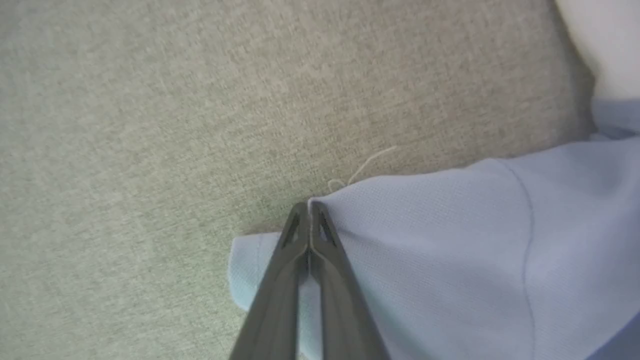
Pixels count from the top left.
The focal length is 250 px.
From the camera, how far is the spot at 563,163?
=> around 85 millimeters
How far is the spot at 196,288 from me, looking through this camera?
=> around 106 millimeters
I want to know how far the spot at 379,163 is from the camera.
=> around 94 millimeters
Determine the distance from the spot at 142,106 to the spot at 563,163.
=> around 161 millimeters
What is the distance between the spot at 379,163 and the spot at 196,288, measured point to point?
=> around 94 millimeters
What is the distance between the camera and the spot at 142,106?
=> around 99 millimeters
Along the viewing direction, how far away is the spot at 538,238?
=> around 86 millimeters
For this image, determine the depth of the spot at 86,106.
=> around 101 millimeters
